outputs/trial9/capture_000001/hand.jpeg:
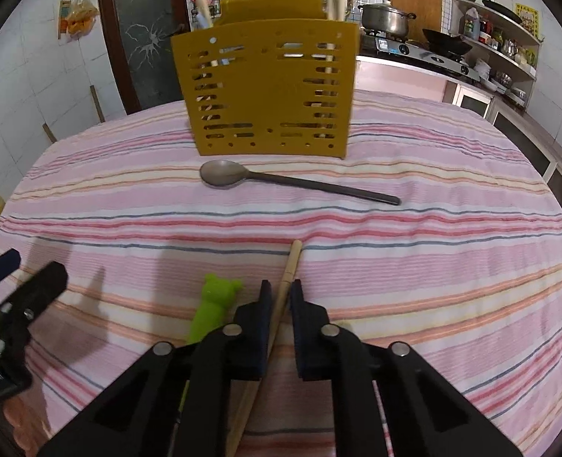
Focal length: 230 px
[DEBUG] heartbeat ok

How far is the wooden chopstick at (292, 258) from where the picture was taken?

About 13.8 cm.

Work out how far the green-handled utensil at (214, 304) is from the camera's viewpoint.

Depth: 11.6 cm.

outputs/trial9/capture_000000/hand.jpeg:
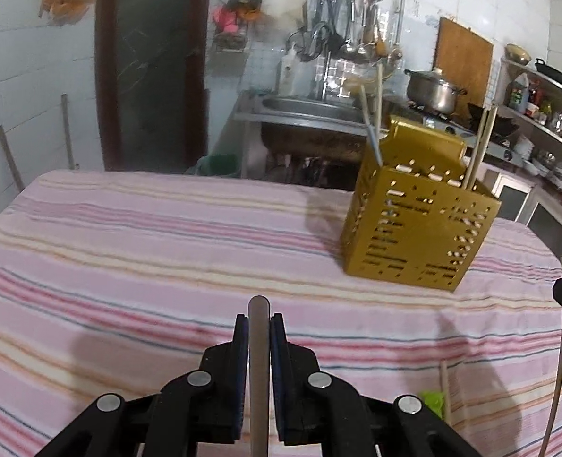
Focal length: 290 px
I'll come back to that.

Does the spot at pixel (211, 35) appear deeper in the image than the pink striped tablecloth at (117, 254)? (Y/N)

Y

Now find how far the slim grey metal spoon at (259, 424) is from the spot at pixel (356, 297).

The distance is about 20.9 cm.

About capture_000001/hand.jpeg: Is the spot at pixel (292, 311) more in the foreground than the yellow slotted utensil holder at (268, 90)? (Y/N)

Y

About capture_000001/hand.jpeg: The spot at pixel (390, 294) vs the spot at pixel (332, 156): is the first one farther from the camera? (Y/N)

N

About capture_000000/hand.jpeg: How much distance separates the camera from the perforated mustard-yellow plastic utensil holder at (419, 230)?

Around 27.5 cm.

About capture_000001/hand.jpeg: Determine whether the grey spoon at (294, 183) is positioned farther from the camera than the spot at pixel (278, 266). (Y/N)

Y

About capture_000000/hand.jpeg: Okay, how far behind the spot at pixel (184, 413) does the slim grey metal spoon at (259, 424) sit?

Close to 3.9 cm.

